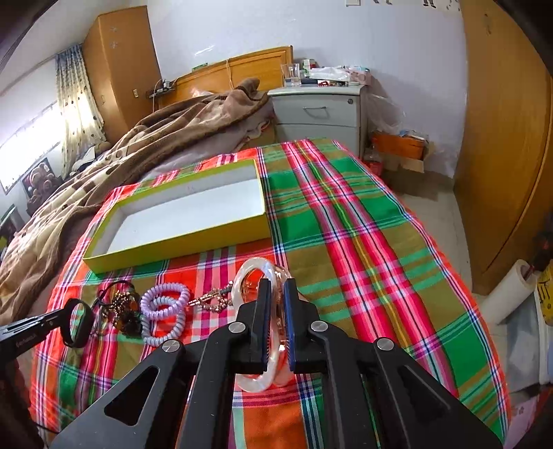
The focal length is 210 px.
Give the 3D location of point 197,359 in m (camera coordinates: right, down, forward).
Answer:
(-0.027, 0.044, 0.060)

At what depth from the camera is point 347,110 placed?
0.720 m

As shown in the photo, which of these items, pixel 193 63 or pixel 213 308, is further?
pixel 193 63

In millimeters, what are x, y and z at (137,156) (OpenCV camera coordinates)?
(-453, -246, 560)

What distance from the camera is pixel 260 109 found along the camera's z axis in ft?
2.836

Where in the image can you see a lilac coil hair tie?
[164,299]

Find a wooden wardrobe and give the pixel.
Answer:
(501, 155)

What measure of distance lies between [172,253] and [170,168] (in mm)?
475

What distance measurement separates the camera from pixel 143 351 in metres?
0.148

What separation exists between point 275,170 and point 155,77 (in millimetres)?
2191

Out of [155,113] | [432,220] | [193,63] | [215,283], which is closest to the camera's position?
[215,283]

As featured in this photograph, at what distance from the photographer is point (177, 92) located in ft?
4.823

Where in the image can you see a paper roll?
(512, 294)

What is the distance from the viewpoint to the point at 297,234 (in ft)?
0.760

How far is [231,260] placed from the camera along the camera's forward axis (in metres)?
0.219

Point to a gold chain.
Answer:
[211,301]

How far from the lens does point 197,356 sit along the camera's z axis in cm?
6.2

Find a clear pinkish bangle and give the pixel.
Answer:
(254, 271)

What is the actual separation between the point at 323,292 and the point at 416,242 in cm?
11.9

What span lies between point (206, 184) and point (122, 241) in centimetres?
17.0

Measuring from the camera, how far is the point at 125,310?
16.1 centimetres

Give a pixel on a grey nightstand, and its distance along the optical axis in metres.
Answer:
(320,111), 0.770 metres

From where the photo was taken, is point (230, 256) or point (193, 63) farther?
point (193, 63)
